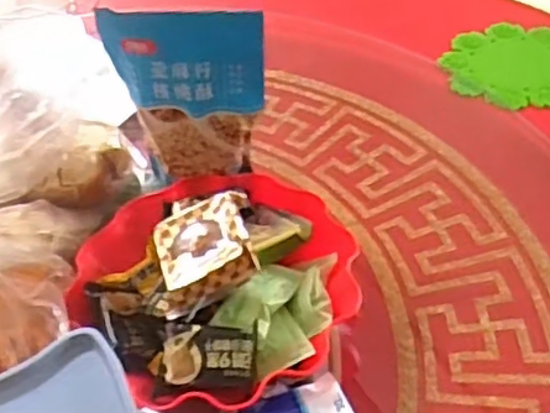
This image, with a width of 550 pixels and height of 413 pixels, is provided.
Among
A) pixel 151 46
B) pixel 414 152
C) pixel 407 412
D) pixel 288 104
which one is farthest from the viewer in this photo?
pixel 288 104

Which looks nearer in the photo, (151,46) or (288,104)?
(151,46)

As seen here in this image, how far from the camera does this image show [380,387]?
63.8 cm

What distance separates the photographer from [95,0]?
111.5 cm

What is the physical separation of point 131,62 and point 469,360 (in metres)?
0.388

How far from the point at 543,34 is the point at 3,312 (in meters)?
0.713

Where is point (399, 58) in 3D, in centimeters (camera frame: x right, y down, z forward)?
(15.6, -18.5, 90.7)

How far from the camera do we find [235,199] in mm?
628

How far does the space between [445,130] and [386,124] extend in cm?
7.5

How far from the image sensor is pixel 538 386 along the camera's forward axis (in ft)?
1.876

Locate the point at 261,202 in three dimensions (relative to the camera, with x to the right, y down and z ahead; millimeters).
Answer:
(-13, -4, 684)

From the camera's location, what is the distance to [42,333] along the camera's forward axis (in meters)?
0.577

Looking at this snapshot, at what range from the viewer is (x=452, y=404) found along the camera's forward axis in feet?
1.878

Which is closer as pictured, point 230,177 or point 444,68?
point 230,177

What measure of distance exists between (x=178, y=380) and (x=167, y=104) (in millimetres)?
252

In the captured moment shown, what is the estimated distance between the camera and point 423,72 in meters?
0.883

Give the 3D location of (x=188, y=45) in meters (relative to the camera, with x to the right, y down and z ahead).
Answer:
(-0.076, -0.142, 0.641)

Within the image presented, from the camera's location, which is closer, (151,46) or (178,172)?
(151,46)

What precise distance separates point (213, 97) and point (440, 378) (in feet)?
1.026

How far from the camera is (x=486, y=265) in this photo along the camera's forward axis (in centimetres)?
66.3

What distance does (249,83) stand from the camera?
0.659 meters

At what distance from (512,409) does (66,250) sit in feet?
1.346

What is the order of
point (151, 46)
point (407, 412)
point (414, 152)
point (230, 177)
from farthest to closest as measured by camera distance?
point (414, 152) → point (230, 177) → point (151, 46) → point (407, 412)
